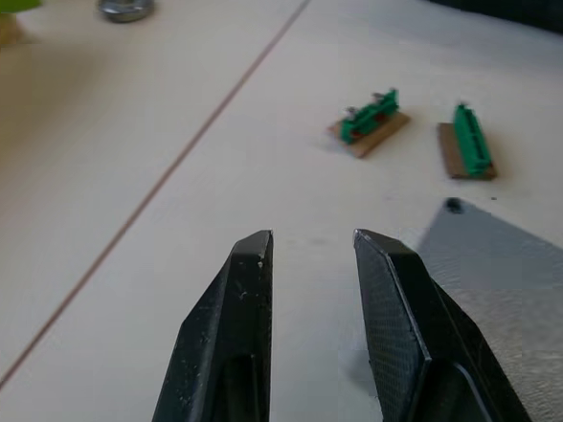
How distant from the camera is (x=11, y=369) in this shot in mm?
158

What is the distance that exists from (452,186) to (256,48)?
0.179 m

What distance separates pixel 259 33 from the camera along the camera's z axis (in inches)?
11.86

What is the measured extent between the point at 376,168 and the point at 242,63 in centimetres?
13.4

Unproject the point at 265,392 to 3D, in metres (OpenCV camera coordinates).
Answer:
(-0.003, 0.031, 0.064)

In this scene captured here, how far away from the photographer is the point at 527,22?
30.3cm

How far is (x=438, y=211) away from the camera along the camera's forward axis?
20.1 centimetres

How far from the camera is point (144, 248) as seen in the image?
7.52 inches

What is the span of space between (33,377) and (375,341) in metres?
0.153

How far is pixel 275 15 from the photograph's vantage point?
316mm

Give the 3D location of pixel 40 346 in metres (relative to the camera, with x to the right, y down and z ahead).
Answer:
(-0.106, 0.060, 0.163)

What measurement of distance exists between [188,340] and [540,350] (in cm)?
14.3

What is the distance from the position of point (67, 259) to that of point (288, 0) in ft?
0.913

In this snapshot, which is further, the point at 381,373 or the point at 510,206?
the point at 510,206

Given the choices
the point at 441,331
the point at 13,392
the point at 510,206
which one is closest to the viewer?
the point at 441,331

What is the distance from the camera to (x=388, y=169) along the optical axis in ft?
0.722

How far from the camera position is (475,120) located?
0.223 m

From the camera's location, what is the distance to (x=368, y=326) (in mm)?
87

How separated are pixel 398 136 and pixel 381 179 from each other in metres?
0.038

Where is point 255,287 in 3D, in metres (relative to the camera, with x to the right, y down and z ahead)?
(-0.005, 0.014, 0.069)

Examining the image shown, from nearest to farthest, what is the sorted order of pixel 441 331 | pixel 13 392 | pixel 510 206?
pixel 441 331 → pixel 13 392 → pixel 510 206

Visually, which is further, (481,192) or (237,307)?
(481,192)

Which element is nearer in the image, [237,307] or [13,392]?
[237,307]
